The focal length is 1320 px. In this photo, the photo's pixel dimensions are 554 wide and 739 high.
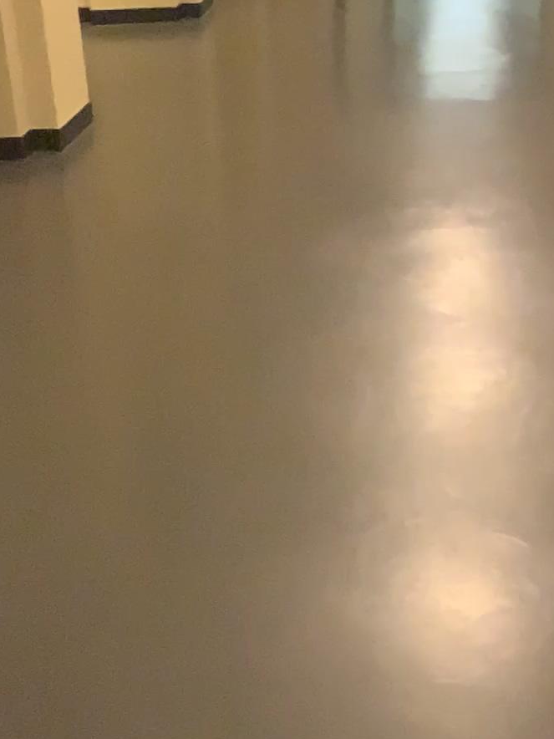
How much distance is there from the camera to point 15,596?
8.18ft

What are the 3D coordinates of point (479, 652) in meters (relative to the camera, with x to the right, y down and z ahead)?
(0.34, 0.48, 2.25)

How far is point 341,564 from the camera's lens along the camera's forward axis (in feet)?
8.31

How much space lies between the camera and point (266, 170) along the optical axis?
4994 millimetres

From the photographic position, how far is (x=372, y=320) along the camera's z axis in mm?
3641

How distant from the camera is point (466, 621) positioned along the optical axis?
234cm

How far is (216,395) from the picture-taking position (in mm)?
3267

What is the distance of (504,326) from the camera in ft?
11.7

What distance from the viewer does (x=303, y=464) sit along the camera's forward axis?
9.57 feet

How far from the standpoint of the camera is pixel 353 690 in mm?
2172

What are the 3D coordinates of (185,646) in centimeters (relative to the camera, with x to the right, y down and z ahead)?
(-16, 48, 231)
